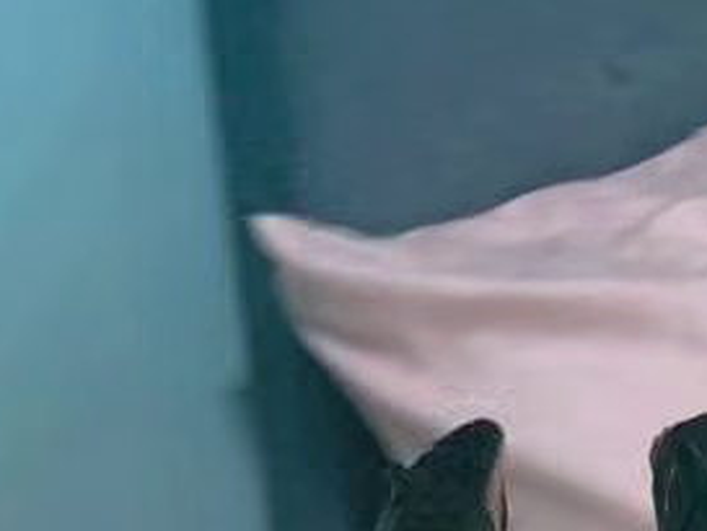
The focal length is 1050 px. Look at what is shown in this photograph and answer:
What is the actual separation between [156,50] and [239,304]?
6.25 inches

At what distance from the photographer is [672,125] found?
2.147ft

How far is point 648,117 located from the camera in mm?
640

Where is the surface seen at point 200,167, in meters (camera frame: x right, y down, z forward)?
(-0.082, -0.053, 0.594)

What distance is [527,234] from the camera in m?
0.554

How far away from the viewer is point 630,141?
0.637 m

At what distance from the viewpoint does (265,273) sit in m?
0.600

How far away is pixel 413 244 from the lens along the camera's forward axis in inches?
21.12

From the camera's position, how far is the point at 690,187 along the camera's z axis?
57.8 cm

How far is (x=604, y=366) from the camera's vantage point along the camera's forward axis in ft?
1.526

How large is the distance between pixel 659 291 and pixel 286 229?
180mm

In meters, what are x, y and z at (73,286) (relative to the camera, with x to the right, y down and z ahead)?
(-0.148, 0.012, 0.585)

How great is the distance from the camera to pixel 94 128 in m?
0.557

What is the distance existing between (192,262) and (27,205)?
0.098m

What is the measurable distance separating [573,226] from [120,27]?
25.0 centimetres

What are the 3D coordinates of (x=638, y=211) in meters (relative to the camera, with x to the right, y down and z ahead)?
(0.153, -0.029, 0.553)

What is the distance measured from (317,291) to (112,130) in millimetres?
151

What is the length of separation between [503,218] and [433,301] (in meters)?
0.112
